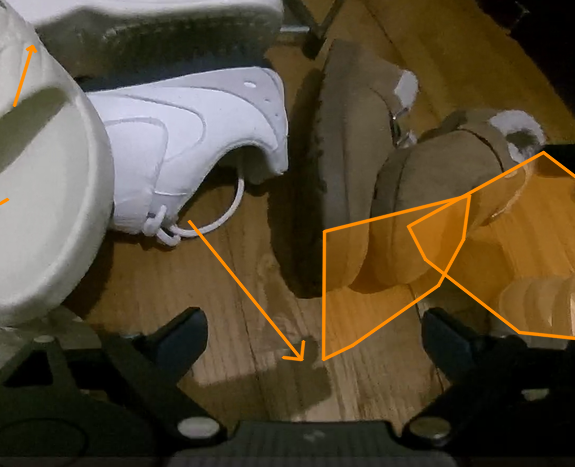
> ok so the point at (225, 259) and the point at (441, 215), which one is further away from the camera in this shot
The point at (225, 259)
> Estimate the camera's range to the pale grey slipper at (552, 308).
About 260 mm
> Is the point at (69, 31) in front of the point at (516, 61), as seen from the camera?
Yes
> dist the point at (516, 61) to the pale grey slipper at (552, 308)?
About 672 mm
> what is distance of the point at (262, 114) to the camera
About 256 mm
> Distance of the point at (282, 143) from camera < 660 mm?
Yes
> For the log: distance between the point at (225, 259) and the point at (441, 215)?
About 154 mm
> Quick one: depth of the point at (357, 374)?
About 273 mm
